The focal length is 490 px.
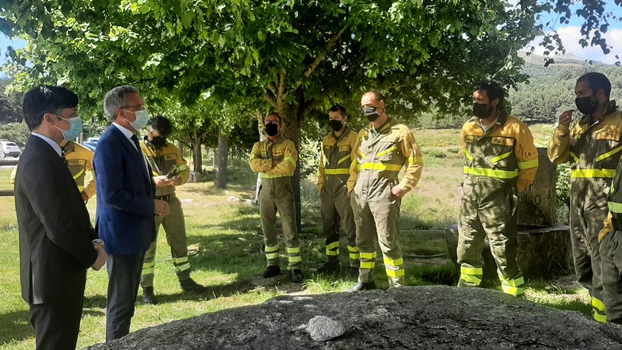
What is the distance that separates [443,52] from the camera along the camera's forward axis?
9.58 metres

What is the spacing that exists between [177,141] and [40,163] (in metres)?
27.0

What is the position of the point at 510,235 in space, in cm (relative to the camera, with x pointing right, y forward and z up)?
(193, 468, -59)

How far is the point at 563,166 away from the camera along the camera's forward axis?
9790 millimetres

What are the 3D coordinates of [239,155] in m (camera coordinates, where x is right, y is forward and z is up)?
(-3.60, 24.54, 0.99)

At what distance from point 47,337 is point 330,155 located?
4608 mm

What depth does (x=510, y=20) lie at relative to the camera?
819 cm

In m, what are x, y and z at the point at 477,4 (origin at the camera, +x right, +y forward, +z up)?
(1.77, 5.15, 1.81)

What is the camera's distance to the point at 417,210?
1652cm

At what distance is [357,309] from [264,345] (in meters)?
0.66

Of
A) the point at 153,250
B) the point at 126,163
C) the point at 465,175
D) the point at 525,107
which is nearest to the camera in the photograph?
the point at 126,163

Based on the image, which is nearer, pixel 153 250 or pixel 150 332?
pixel 150 332

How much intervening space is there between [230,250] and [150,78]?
3418 millimetres

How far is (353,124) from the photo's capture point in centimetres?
1206

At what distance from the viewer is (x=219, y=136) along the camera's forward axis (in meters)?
20.4

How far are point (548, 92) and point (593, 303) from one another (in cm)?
794

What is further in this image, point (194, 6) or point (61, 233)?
point (194, 6)

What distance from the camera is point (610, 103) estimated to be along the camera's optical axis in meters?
4.51

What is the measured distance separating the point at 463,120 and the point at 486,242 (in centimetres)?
1204

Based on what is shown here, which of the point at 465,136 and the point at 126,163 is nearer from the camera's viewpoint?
the point at 126,163

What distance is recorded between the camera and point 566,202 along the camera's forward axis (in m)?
9.35

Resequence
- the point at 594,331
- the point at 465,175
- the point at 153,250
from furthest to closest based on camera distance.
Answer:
the point at 153,250, the point at 465,175, the point at 594,331

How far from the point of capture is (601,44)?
5.34m
